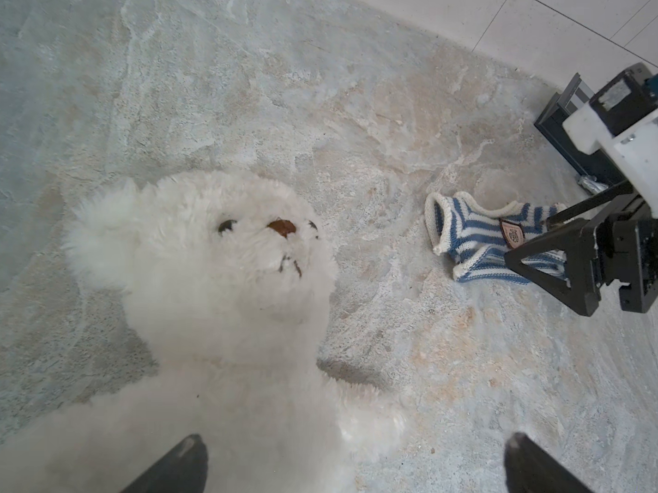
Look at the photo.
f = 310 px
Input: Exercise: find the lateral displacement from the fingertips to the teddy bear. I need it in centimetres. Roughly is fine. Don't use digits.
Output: Left by eight centimetres.
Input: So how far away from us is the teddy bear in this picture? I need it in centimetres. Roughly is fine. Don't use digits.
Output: Eighteen centimetres.
